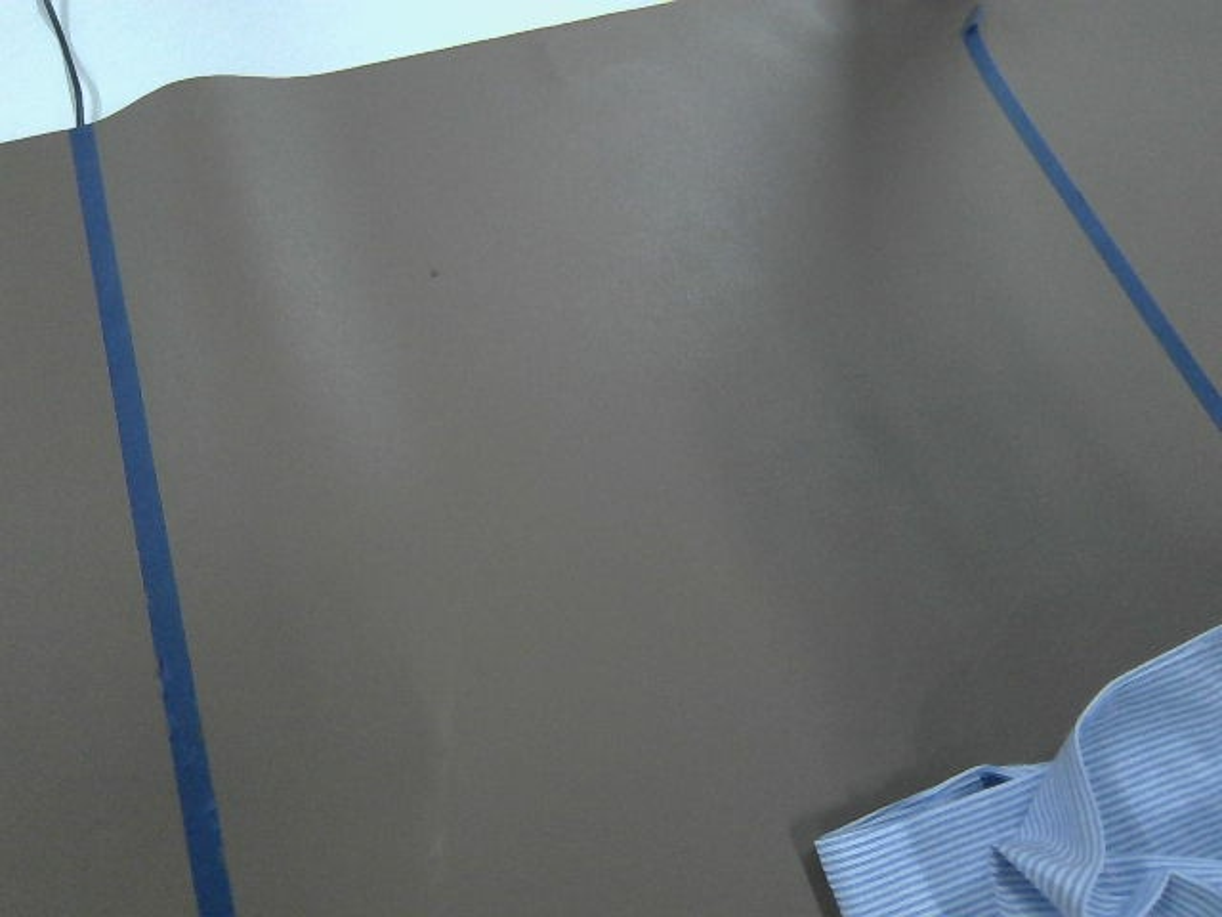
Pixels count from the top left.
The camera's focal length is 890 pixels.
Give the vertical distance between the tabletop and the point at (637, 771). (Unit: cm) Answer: 0.0
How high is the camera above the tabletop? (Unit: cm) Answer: 31.1
